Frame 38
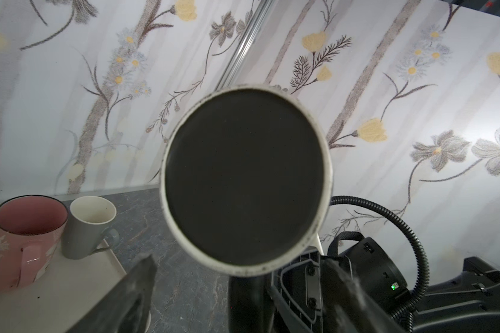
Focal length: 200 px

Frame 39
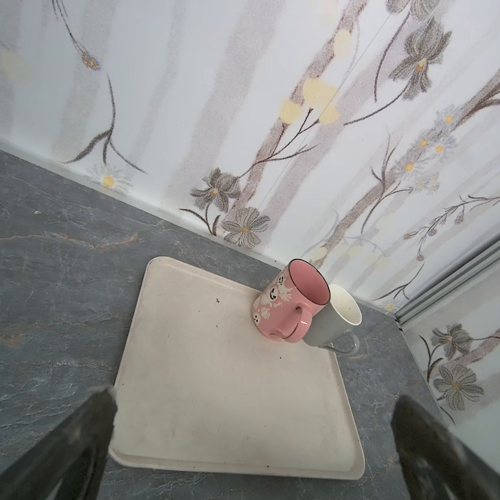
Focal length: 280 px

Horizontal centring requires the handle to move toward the left.
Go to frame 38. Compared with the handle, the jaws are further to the right in the image.
